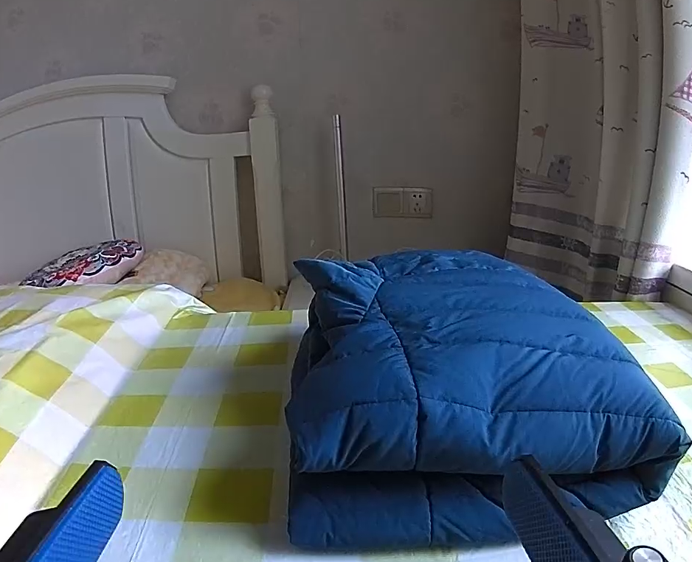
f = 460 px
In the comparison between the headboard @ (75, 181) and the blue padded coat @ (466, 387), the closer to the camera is the blue padded coat.
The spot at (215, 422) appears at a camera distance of 357 millimeters.
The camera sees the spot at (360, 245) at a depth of 1289 millimeters.
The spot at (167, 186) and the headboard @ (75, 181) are 302 millimeters apart.
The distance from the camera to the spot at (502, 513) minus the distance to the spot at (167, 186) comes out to -974 millimeters.
